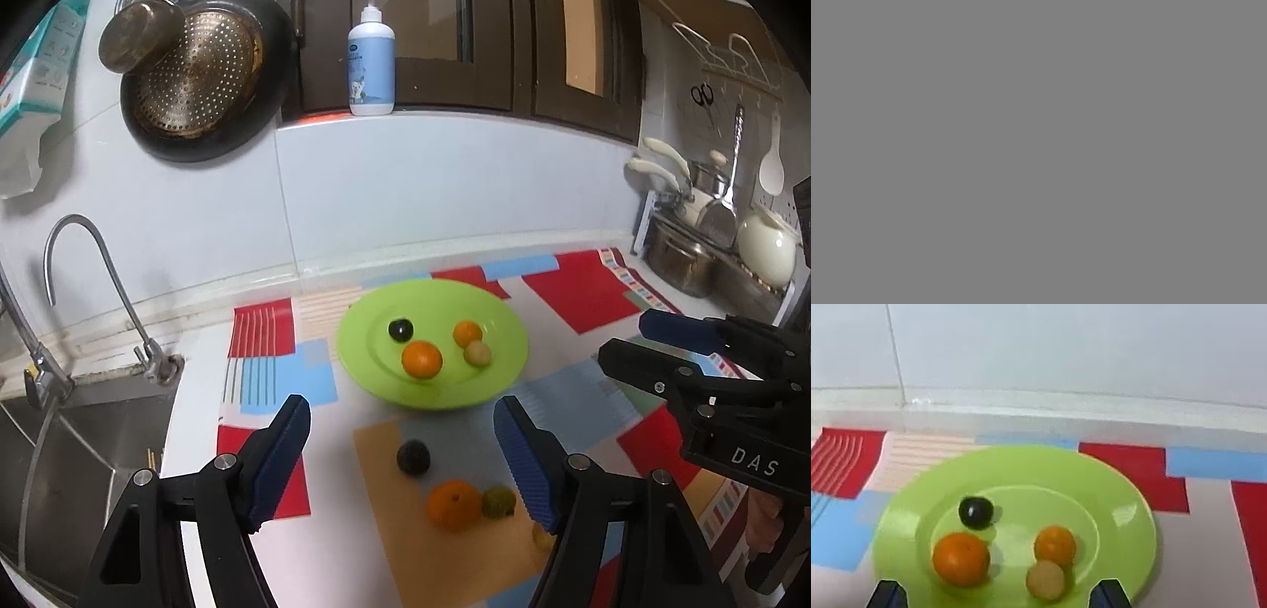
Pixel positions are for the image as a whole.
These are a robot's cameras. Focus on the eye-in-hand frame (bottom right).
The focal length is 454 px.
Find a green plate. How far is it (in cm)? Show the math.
Location: (1112, 551)
Edge pixels: (870, 548), (1158, 548)
Span in pixels = 1158 - 870 = 288 px
Real span ≈ 21.6 cm
Distance from the camera = focal length · real span / span in pixels = 454 · 21.6 / 288 = 34.1 cm
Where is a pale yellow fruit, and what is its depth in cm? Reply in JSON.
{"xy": [1046, 579], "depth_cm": 29.3}
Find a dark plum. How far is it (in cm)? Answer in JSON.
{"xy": [975, 511], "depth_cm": 35.7}
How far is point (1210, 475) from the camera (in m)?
0.40
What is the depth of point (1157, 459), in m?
0.41
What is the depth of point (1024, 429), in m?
0.45
